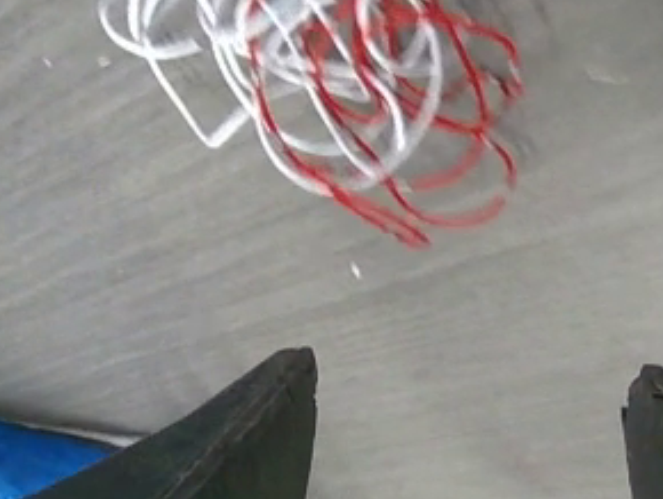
> depth of point (x=197, y=69)
Give it in cm. No need to be exact.
25 cm.
> Camera distance of point (x=520, y=417) in cm? No need to be exact.
25 cm.
> Identify whichever of point (x=515, y=275) and point (x=316, y=273) lies farther from the camera.
Point (x=316, y=273).
> Pick the nearer of point (x=398, y=5) and point (x=353, y=420).
Point (x=398, y=5).
> How far is point (x=8, y=195) from me, looking through this camera in cm? No need to be exact.
32 cm.
